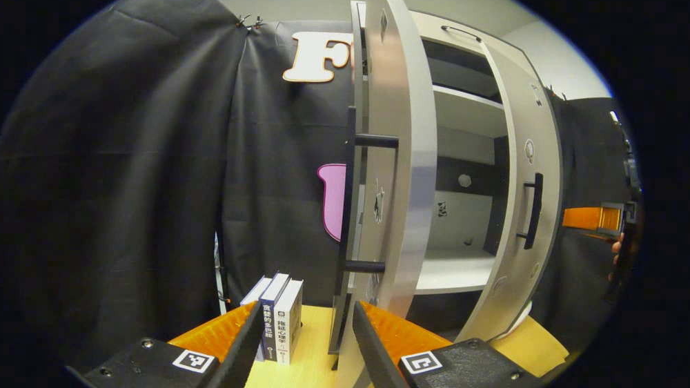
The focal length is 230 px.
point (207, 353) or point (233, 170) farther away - Point (233, 170)
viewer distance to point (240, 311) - 11 centimetres
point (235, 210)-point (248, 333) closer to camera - Point (248, 333)
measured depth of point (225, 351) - 6 centimetres
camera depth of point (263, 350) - 39 centimetres
